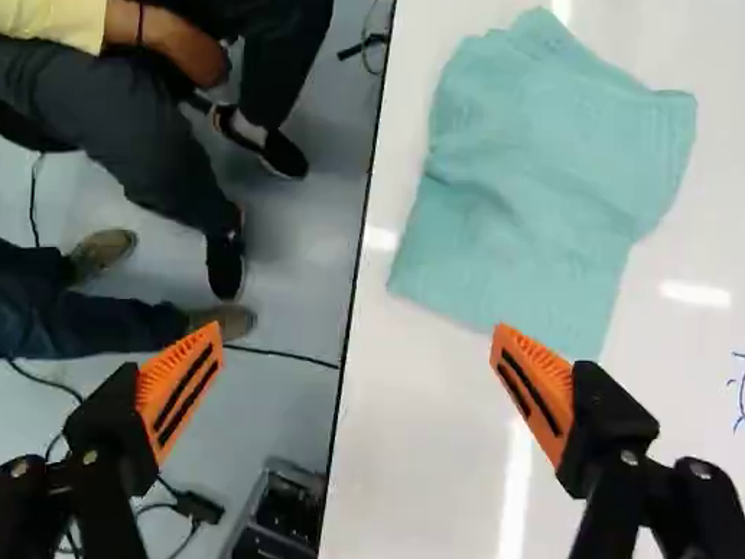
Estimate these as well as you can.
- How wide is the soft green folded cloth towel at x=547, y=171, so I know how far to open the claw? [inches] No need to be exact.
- My estimate is 7 inches.
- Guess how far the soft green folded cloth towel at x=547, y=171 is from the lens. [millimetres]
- About 240 millimetres from the camera.
